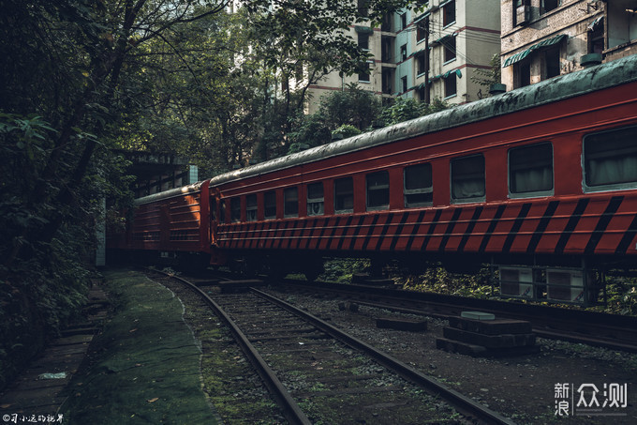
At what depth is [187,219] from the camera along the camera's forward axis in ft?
59.7

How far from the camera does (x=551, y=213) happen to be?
665 cm

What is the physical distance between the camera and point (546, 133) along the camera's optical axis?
6.65 metres

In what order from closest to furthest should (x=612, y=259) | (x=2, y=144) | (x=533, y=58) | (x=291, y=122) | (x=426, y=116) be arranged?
(x=2, y=144)
(x=612, y=259)
(x=426, y=116)
(x=533, y=58)
(x=291, y=122)

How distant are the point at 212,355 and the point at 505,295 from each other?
408 cm

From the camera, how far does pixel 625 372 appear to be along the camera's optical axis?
5.18 m

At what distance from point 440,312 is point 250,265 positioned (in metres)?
7.58

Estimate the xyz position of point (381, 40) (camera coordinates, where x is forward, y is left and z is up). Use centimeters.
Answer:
(3816, -471, 1277)

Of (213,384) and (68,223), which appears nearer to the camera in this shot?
(213,384)

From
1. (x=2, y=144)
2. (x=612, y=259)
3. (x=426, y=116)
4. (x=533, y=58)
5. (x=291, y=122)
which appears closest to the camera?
(x=2, y=144)

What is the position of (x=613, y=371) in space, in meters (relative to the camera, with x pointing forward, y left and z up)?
(5.23, -3.01, -1.63)

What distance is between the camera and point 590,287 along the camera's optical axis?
6.24m

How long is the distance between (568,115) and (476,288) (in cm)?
614

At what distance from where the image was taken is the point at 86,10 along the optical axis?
18.4ft

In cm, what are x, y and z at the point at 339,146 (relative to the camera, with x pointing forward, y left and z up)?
(1070, -44, 137)

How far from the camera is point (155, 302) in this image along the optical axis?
11531mm

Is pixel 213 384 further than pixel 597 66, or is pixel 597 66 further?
pixel 597 66

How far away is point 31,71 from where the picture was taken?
6.18 meters

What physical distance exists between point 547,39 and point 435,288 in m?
12.8

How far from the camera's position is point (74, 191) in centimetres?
793

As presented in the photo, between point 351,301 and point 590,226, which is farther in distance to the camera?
point 351,301

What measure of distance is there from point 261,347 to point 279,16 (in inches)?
243

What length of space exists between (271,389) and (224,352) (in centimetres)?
178
